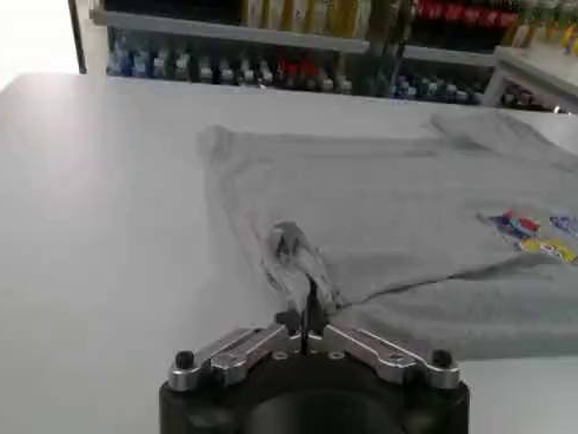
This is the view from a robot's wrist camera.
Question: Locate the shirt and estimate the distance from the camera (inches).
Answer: 430,223, 14 inches

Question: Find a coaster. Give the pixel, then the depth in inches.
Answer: I'd need a view that shows the coaster, and this one doesn't.

